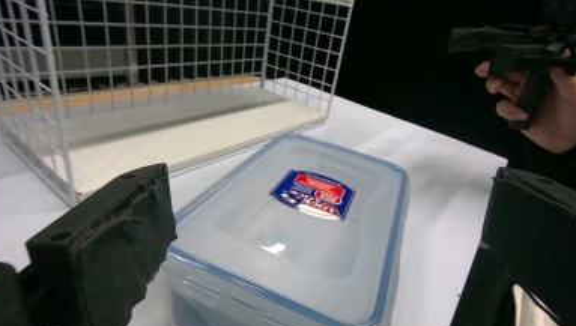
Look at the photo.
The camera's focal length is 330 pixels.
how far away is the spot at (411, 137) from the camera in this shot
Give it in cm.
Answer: 56
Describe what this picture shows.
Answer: A lidded plastic container sits on a white table between two black gripper fingers, with a white wire rack behind it and a hand holding a black device at the right.
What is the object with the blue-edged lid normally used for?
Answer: Storing food
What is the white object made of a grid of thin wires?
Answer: It is a wire rack.
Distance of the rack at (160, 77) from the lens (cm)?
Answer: 57
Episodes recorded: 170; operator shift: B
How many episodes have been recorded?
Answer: 170 episodes have been recorded.
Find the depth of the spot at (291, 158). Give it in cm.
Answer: 28
